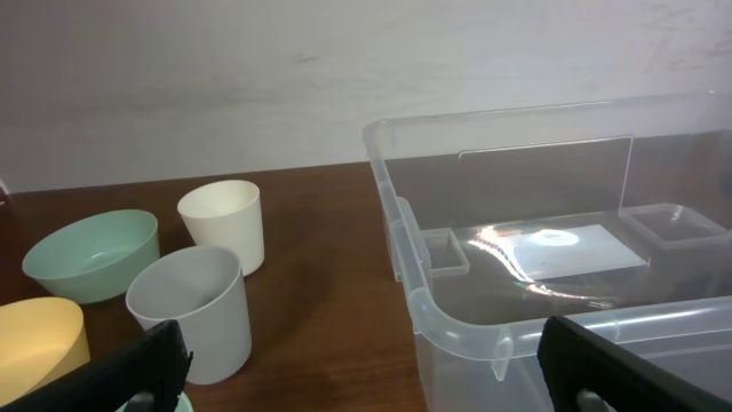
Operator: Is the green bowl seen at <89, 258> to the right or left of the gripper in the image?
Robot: left
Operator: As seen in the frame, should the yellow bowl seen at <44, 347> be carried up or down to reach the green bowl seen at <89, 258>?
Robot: up
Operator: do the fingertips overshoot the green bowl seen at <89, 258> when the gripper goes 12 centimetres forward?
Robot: no
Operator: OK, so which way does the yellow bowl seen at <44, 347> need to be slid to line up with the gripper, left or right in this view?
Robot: right
